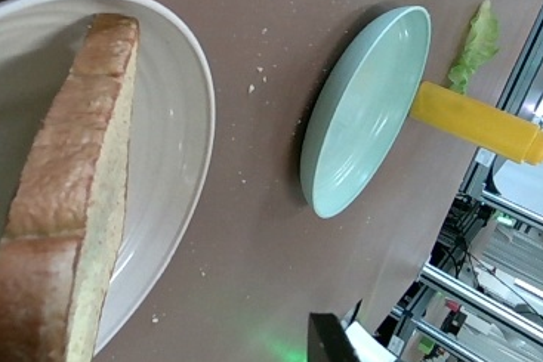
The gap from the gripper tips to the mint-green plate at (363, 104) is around 417 mm.
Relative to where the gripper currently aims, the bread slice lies 20 mm to the left and 33 mm up.
